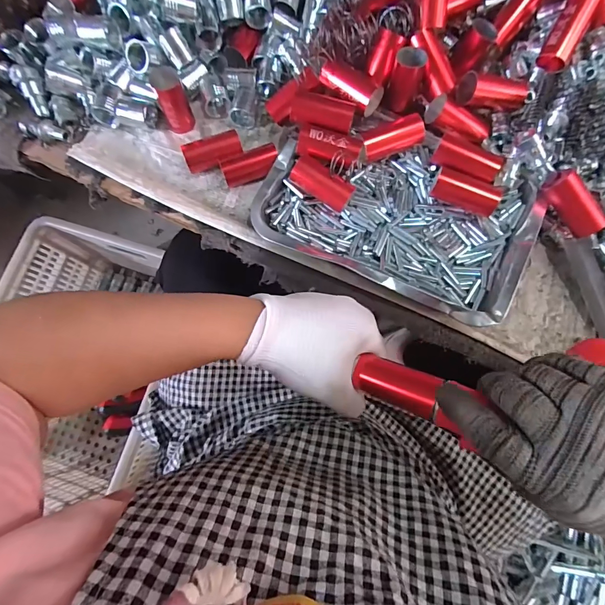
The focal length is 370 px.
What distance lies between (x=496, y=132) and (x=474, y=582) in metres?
0.39

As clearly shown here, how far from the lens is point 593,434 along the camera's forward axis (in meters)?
0.18

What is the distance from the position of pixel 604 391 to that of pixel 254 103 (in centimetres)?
40.3

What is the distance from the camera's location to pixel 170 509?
0.663ft

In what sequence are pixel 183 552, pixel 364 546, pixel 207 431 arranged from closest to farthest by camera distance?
pixel 183 552 < pixel 364 546 < pixel 207 431

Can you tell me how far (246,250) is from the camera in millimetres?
381

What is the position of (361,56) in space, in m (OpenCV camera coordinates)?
(0.062, -0.259, 0.385)

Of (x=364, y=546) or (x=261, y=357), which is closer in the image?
(x=364, y=546)

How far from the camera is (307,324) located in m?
0.26

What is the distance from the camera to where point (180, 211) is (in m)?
0.38

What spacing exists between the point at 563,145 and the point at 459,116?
103 millimetres

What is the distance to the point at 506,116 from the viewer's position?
38.3 cm

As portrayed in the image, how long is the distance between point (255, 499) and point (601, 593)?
0.83 meters

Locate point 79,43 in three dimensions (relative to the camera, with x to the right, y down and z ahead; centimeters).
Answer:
(-23.8, -27.8, 39.2)

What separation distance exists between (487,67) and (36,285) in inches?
35.04

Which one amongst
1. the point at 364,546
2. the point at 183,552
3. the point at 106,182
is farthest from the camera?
the point at 106,182

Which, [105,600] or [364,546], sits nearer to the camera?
[105,600]

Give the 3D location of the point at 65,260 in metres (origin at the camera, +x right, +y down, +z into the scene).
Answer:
(-0.549, -0.096, 0.847)

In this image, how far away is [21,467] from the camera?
19.4 centimetres

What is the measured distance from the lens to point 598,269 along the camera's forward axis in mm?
361

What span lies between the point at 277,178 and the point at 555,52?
0.30 m

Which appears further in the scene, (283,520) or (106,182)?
(106,182)

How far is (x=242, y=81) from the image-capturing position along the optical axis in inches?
15.70
